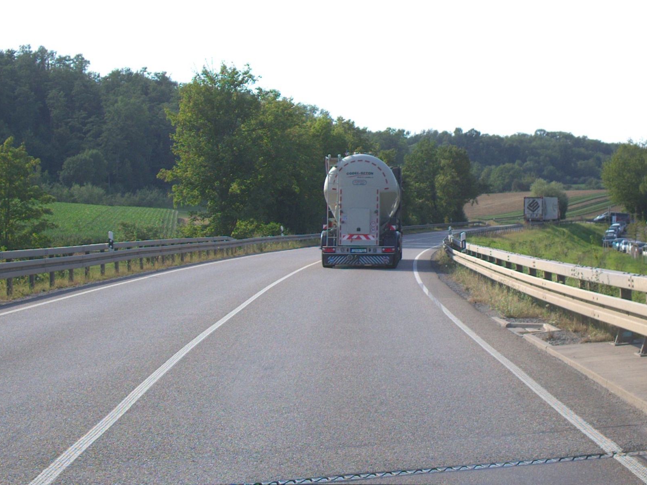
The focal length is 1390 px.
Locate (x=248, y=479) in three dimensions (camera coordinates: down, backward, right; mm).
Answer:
(1431, -8399, -455)

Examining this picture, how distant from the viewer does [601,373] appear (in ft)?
45.2

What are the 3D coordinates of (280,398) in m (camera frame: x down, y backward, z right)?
(1.37, -12.30, -0.38)

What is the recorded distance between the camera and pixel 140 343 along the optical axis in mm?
17283

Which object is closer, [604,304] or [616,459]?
[616,459]

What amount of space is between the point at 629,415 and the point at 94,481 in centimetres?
489

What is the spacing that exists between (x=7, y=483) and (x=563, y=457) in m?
3.66

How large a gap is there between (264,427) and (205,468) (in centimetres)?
173

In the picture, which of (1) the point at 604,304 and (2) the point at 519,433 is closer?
(2) the point at 519,433

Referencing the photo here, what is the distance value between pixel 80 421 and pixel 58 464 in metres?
1.96

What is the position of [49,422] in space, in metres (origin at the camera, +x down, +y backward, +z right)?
(1.38, -10.70, -2.12)

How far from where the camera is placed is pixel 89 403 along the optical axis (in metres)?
11.8

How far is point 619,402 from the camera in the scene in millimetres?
12186

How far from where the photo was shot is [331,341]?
17877 mm

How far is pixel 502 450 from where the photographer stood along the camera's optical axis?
31.5 feet

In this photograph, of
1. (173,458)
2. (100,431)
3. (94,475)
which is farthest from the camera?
(100,431)

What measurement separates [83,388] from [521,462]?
5.00 meters

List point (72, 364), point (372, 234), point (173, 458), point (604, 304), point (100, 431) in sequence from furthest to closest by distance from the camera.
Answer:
point (372, 234) > point (604, 304) > point (72, 364) > point (100, 431) > point (173, 458)

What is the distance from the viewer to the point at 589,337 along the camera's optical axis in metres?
17.8

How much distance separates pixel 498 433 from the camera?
33.9 ft

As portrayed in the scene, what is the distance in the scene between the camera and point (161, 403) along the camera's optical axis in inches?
467

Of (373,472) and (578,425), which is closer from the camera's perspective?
(373,472)

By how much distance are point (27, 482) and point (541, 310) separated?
1524 cm
